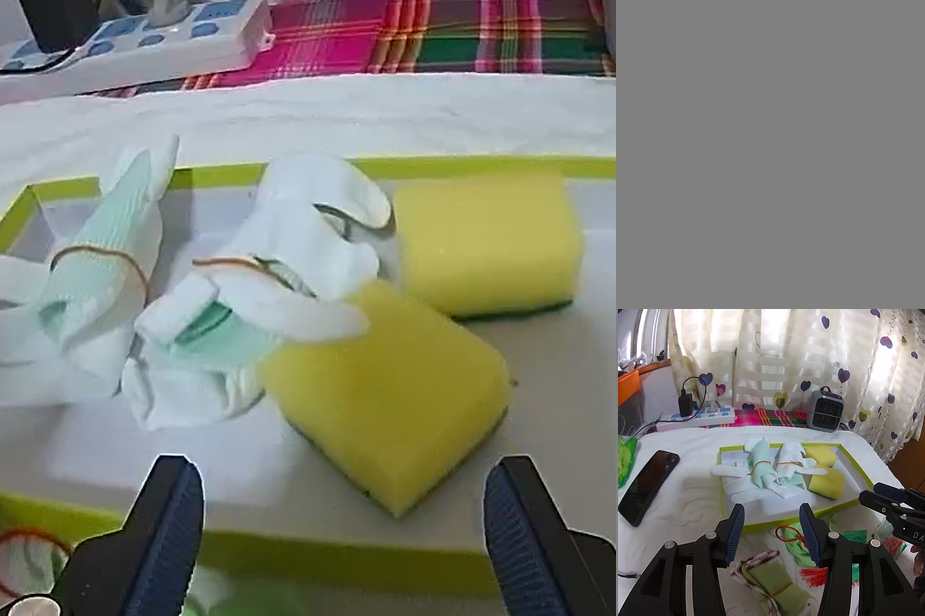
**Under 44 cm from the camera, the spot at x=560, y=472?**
yes

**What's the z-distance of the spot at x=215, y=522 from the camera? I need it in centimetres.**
20.5 cm

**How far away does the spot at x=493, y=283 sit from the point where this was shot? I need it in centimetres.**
22.2 cm

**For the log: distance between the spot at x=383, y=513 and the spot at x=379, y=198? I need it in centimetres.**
11.2 cm

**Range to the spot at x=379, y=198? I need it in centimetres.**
25.1 cm

